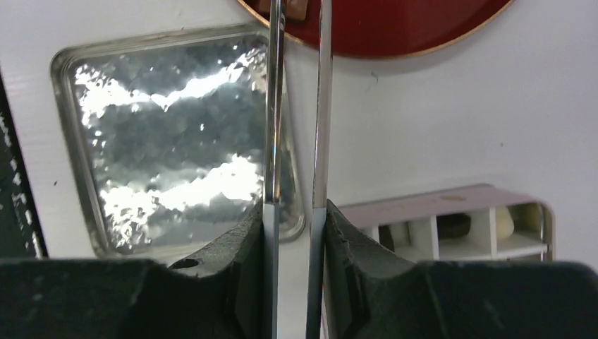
right or left: where does the plate at pixel (383, 28) have to go to get to the shiny metal tray at pixel (161, 94)? Left
Direction in the image for moving the shiny metal tray at pixel (161, 94) to the plate at pixel (383, 28)? Answer up or down. Up
Is a finger opening of 7.4 cm wide enough for the shiny metal tray at pixel (161, 94)? Write 1 for yes and 0 for no. 0
